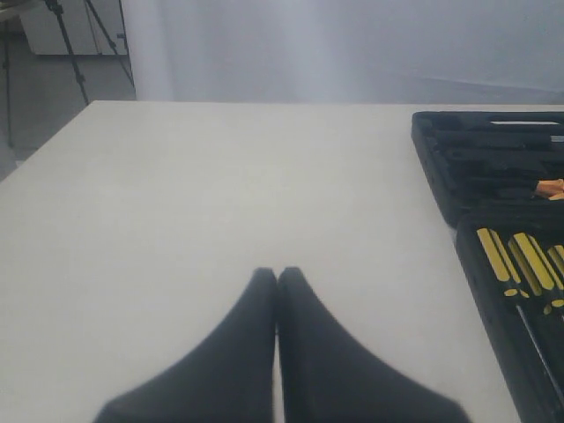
By how much does the camera's distance to the surface at <57, 98> exceed its distance to the surface at <302, 244> in centimeters?
Answer: around 236.7 centimetres
Quick one: depth of the surface at <310, 316> in centimeters?
Answer: around 8.6 centimetres
Tell me the distance between the surface at <302, 244> and the surface at <344, 43>. [centimeters]
Answer: around 54.4 centimetres
